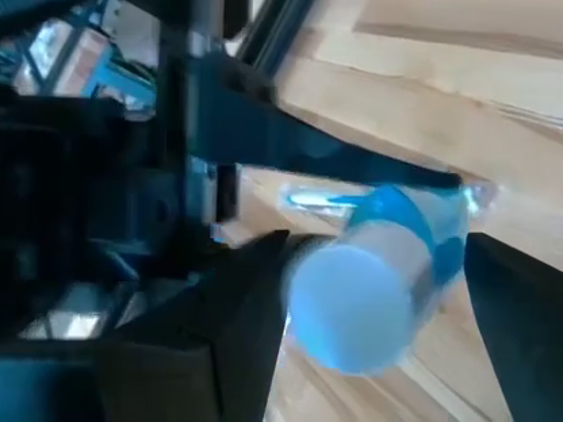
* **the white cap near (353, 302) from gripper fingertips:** 3.9 centimeters
